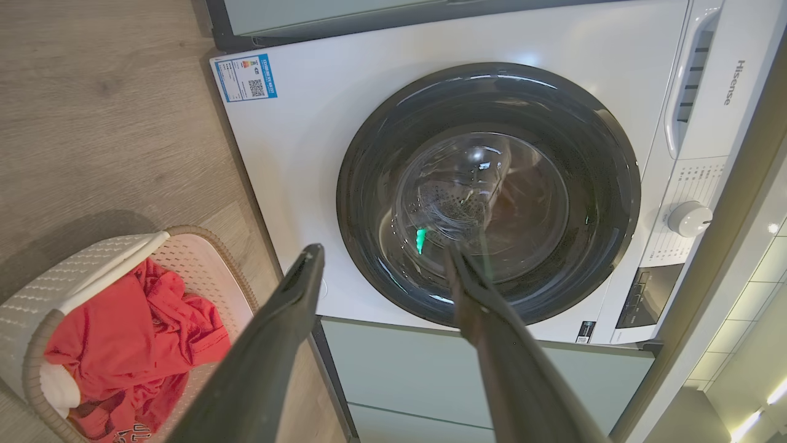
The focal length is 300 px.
Query: From this photo, how wide is the white control dial?
Result: about 54 millimetres
Query: How far away from the viewer does the white control dial sit?
Result: about 429 millimetres
